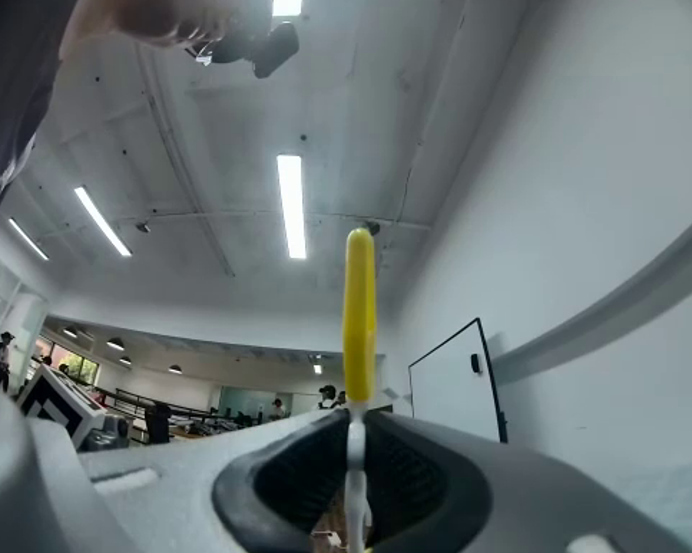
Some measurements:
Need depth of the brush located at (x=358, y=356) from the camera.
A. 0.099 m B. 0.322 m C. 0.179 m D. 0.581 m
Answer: A
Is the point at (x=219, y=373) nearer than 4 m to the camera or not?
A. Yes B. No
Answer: B
